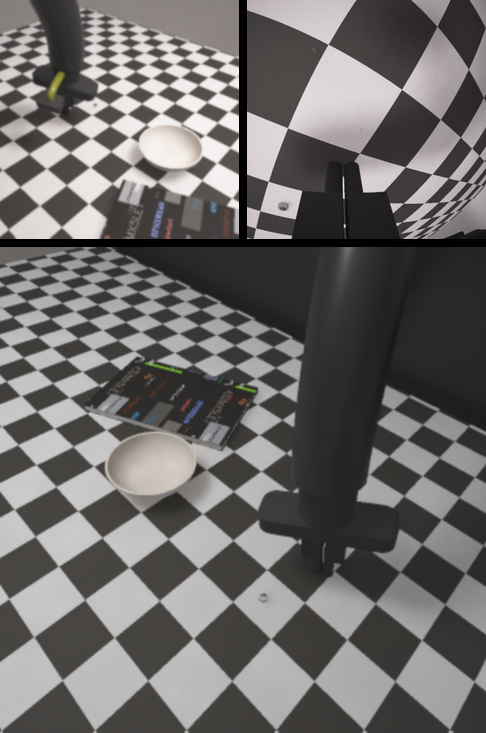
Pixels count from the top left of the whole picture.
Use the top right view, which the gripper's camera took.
Query: What's the distance to the nut at (283,205) from the camera position? [m] Digits only.
Result: 0.114
Query: Farther one, the surface at (450,166) or the surface at (421,143)?
Result: surface at (450,166)
Query: Compare the depth of the surface at (430,66) and the surface at (470,89). Which is farther?
Result: surface at (470,89)
Query: What depth would a depth sensor at the camera report for the surface at (401,105)? [m] Digits only.
Result: 0.111
Query: Check: the surface at (388,110) nearer than 0.24 m to camera?
Result: Yes
Query: How far from the camera would you say the surface at (424,52) is? [m] Digits only.
Result: 0.098
